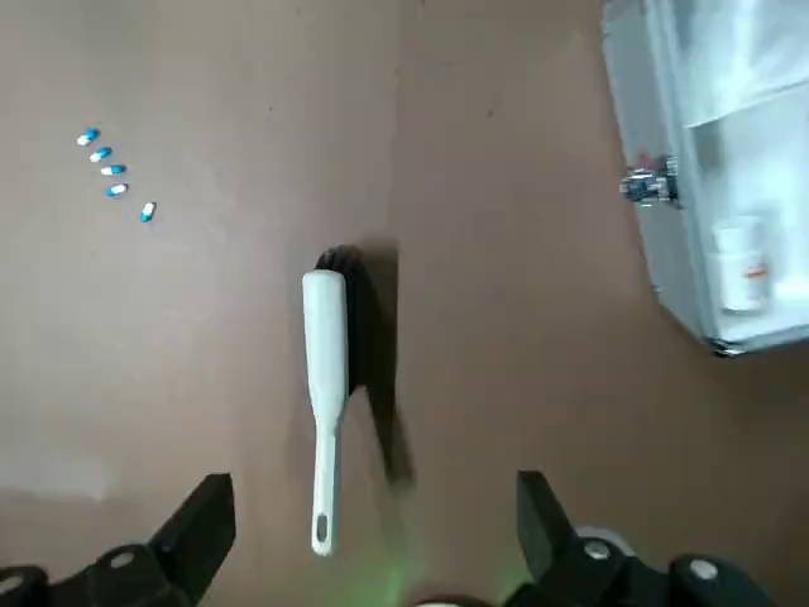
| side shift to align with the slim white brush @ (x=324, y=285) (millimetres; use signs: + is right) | -63 |
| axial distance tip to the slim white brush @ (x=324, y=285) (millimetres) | 271 |
